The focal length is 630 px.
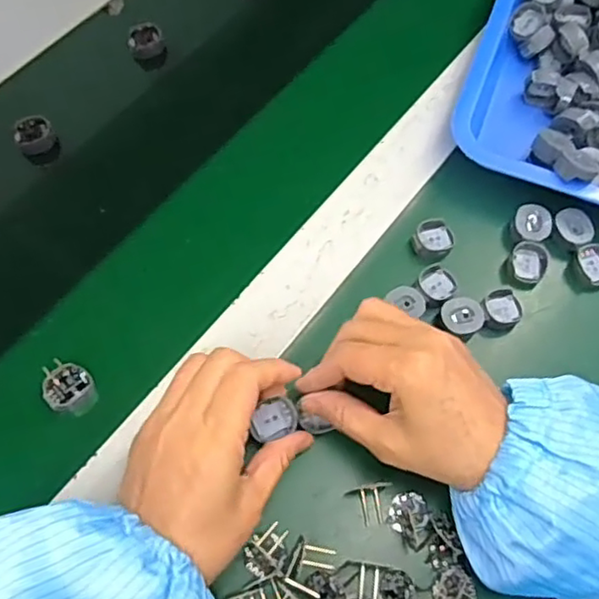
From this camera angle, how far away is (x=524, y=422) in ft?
1.065

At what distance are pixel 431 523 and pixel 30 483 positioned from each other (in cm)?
26.2

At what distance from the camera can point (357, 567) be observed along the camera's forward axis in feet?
1.154

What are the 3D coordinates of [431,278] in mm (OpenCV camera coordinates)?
(89, -14, 427)

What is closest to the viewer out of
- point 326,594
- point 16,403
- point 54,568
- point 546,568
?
point 54,568

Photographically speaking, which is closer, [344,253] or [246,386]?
[246,386]

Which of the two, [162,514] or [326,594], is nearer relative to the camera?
[162,514]

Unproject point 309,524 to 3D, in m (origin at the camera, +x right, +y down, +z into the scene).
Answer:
(0.006, 0.131, 0.366)

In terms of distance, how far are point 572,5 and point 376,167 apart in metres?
0.213

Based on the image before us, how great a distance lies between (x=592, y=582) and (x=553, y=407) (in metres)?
0.084

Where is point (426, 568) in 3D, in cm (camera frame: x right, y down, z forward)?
(7.3, 15.3, 36.0)

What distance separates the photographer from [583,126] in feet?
1.506

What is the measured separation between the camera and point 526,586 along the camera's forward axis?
1.027ft

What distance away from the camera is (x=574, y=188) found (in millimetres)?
433

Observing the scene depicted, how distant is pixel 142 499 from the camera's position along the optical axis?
1.039ft

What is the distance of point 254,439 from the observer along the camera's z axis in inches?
14.34

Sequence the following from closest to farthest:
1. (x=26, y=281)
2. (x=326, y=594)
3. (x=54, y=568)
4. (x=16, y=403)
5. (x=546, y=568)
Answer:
1. (x=54, y=568)
2. (x=546, y=568)
3. (x=326, y=594)
4. (x=16, y=403)
5. (x=26, y=281)

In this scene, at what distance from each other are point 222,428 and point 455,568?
0.522 feet

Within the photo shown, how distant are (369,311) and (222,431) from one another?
11.9 centimetres

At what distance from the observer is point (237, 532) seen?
0.320 m

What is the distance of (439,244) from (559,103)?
0.153m

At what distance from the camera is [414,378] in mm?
320

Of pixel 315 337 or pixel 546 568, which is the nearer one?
pixel 546 568
